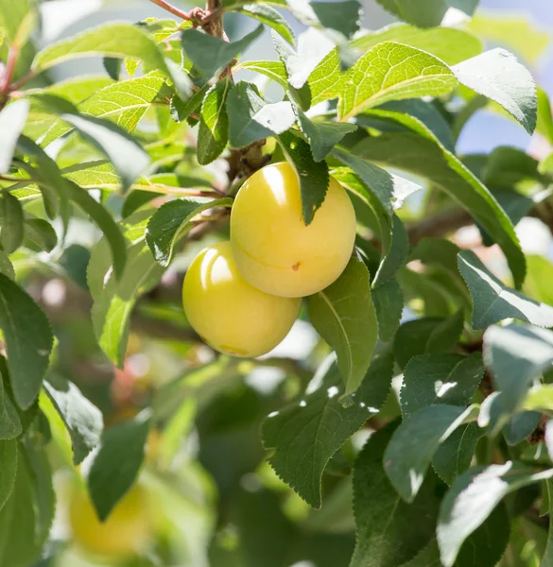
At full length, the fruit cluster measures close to 5 centimeters.
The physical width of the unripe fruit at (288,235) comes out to 3 centimeters.
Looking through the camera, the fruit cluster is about 27 centimeters away.
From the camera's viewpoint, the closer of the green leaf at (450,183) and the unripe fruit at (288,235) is the unripe fruit.
